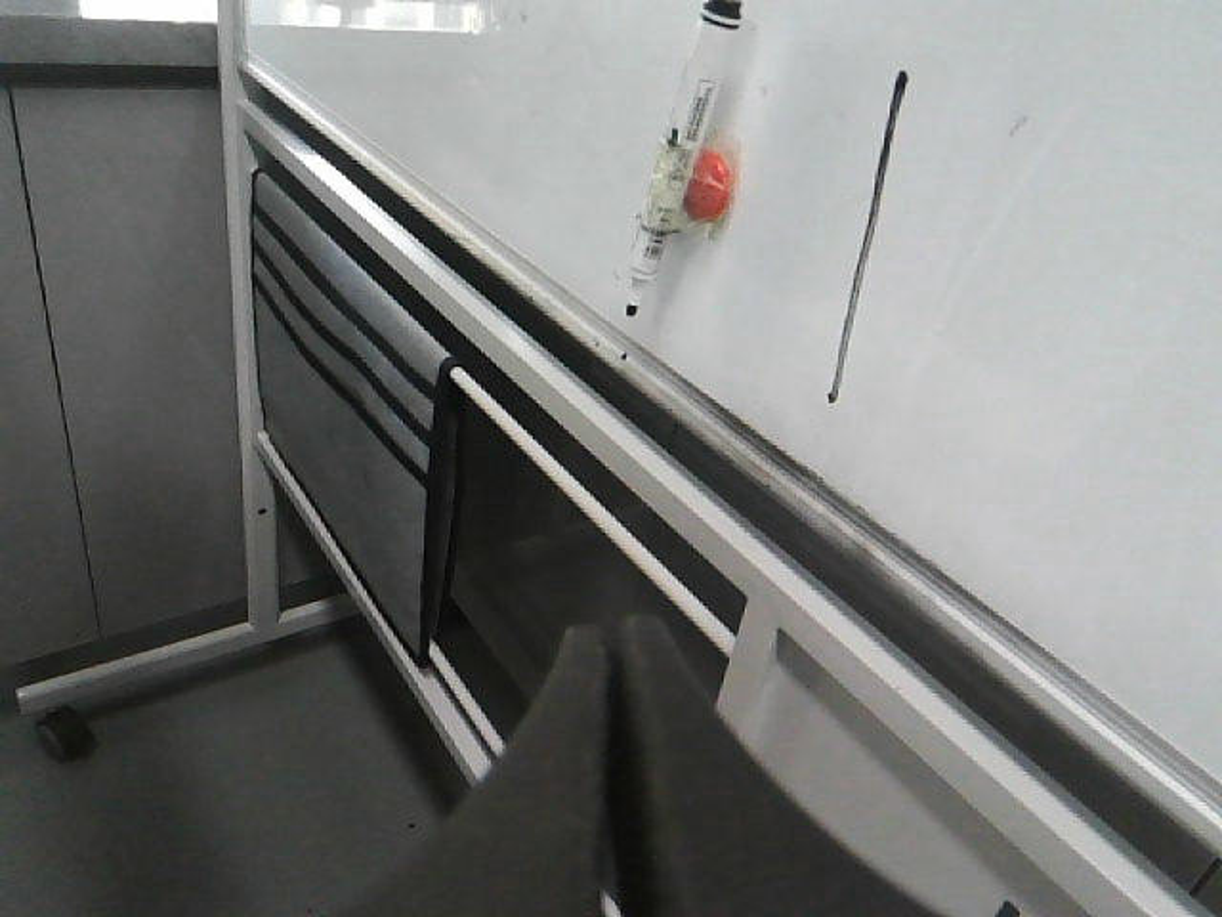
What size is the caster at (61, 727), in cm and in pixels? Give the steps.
Real size: about 7.3 cm
Opposite edges: (52, 708), (77, 760)
Size in the image = sqrt((77 - 52)^2 + (760 - 708)^2) = 58 px
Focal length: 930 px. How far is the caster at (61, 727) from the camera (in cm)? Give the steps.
Distance from the camera = focal length * real size / size in the image = 930 * 7.3 / 58 = 117.1 cm
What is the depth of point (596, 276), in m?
0.475
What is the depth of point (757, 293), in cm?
38.2
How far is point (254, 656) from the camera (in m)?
1.364
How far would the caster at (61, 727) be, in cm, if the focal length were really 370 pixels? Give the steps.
Distance from the camera = focal length * real size / size in the image = 370 * 7.3 / 58 = 46.6 cm
